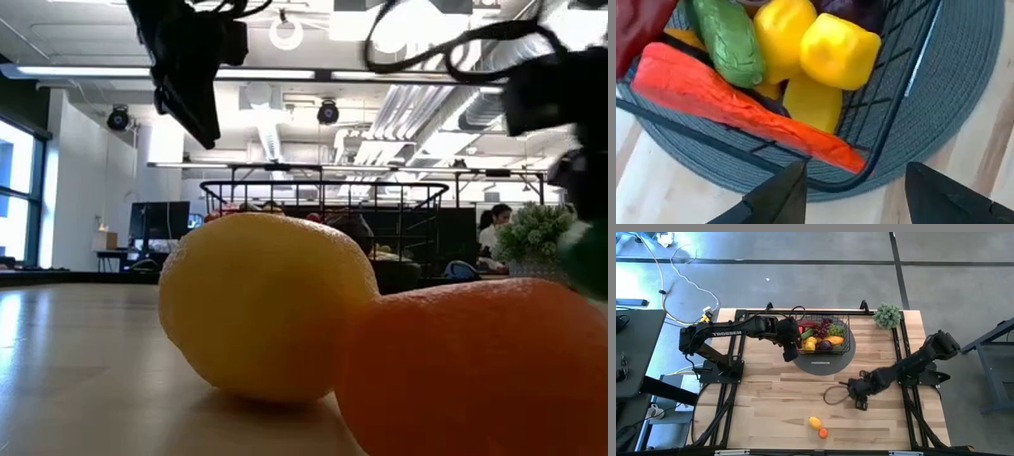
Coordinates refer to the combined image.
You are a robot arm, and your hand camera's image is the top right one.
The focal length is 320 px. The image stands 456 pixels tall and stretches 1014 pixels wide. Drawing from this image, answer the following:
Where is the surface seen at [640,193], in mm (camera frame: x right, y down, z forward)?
(-154, 72, 284)

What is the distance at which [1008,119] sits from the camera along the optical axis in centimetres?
27.0

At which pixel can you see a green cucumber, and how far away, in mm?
(731, 34), 179 mm

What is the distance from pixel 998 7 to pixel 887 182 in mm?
191

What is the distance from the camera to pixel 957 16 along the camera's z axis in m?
0.282

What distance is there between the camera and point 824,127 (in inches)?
9.48

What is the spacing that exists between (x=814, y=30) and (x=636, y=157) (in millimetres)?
207

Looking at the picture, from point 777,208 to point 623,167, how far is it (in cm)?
27.3

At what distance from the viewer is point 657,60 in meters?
0.174

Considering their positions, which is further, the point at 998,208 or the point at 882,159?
the point at 882,159

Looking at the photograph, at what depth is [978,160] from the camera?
0.267 meters

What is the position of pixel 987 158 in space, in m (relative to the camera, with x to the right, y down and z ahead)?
(0.152, 0.041, 0.267)

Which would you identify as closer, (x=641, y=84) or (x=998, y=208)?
(x=998, y=208)

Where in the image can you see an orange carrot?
(736, 104)

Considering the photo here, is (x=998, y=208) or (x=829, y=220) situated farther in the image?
(x=829, y=220)

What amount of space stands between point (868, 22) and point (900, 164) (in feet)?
0.403

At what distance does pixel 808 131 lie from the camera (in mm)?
184

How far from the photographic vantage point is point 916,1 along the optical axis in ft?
0.938

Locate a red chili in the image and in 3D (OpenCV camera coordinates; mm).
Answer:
[640,4], at (-100, -62, 188)

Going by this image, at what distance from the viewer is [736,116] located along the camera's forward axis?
17.6 centimetres
